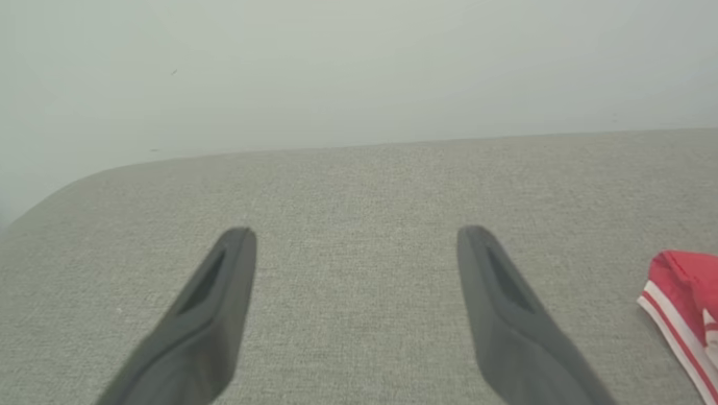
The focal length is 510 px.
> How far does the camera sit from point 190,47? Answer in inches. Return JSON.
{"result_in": 26.8}
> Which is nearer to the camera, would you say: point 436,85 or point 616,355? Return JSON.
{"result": "point 616,355"}
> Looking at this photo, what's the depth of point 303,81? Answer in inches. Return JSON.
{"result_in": 26.9}
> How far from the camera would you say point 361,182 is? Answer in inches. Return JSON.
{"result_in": 16.9}
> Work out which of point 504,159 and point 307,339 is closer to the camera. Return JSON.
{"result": "point 307,339"}
